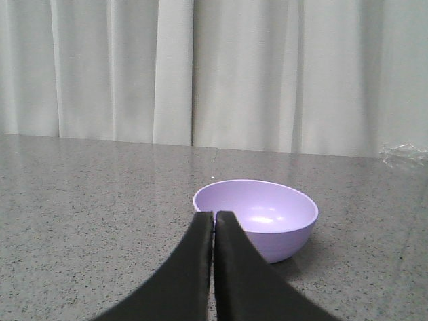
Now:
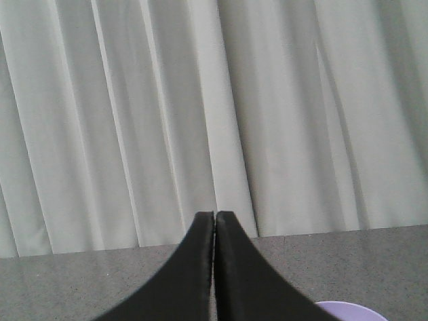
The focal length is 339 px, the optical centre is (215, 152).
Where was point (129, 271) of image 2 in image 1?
[43, 154]
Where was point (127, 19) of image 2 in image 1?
out of view
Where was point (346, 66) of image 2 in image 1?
out of view
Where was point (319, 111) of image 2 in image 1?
[280, 23]
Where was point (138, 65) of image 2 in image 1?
out of view
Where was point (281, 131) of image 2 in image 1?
[236, 38]
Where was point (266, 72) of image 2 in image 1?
out of view
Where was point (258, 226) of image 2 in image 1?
[194, 136]
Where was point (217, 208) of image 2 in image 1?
[153, 109]
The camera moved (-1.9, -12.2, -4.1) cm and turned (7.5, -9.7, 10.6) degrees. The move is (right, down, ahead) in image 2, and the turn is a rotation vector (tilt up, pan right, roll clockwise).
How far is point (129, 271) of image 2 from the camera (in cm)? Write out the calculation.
In image 1: (43, 154)
Lens distortion: small
Without the rotation = (43, 154) rotated by (-7.5, 9.7, -10.6) degrees = (115, 222)
Disparity in y = 222 - 271 = -49 px
Pixels from centre = 222 - 152 = 70 px
Depth = (focal length * move down - pixels from centre * move ahead) / disparity = (339 * (-12.2) - 70 * (-4.1)) / (-49) = (-4135.8 - (-287)) / (-49) = -3848.8 / (-49) = 78.5 cm
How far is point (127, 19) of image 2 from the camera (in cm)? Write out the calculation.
In image 1: out of view, so can't triangulate
Depth ~ 80.2 cm
